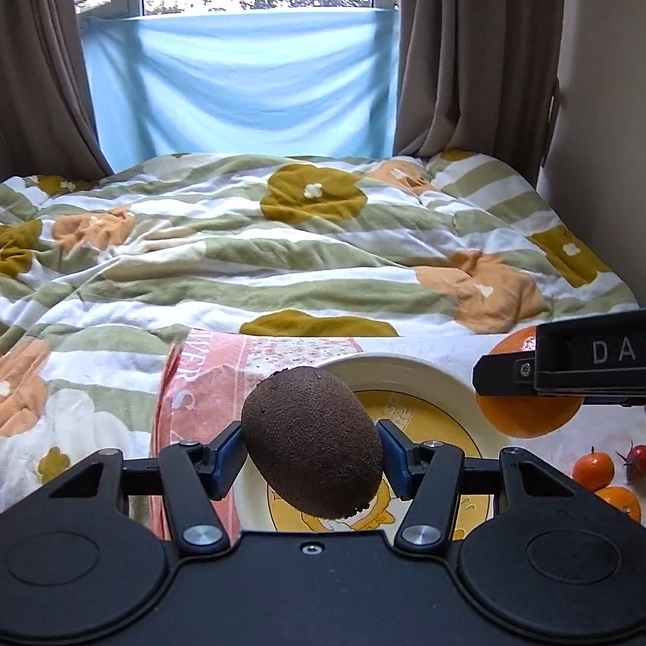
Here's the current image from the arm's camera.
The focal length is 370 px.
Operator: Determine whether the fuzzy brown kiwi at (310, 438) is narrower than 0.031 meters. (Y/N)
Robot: N
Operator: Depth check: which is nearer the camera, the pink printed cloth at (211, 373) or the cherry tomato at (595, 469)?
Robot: The cherry tomato sits closer.
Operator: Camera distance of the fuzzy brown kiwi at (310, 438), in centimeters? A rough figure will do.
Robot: It's roughly 12 centimeters from the lens.
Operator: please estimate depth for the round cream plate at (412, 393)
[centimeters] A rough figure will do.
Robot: It's about 29 centimeters away.
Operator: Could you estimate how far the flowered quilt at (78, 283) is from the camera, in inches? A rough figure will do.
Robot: The depth is 28 inches.
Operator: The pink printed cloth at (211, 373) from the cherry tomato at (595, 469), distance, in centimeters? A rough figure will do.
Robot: About 33 centimeters.
